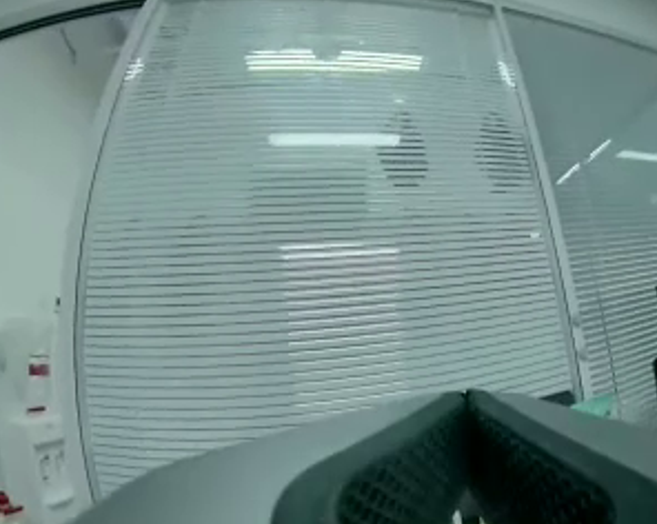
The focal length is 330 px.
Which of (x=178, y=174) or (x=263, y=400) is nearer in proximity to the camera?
(x=263, y=400)

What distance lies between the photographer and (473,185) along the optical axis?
34.80 inches

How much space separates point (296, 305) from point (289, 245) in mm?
151

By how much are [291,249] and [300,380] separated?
0.317m

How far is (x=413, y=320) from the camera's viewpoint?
820 millimetres

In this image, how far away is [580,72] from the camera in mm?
946

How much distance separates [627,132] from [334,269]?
1.215 meters

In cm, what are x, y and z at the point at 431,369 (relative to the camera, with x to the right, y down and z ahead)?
(23.8, 27.1, 78.8)

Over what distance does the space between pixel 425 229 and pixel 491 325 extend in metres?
0.314

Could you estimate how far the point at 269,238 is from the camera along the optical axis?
899mm

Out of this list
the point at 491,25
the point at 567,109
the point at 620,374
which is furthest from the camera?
the point at 491,25

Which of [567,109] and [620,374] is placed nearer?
[620,374]

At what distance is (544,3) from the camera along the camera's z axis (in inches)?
40.53

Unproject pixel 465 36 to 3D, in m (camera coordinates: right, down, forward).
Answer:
(0.447, -0.851, 1.019)

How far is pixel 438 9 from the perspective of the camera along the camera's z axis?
3.464 ft

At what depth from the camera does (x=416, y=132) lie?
93.7 cm

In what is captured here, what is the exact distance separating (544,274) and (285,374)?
0.738 m

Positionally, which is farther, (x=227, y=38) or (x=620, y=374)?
(x=227, y=38)

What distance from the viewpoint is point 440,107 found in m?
0.952

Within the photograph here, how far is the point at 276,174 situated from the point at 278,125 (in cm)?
15.8

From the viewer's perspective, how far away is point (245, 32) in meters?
1.070

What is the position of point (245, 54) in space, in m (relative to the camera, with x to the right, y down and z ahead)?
(-0.314, -0.660, 1.045)

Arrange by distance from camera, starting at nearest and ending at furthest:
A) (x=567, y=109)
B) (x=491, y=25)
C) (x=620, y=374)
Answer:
(x=620, y=374), (x=567, y=109), (x=491, y=25)
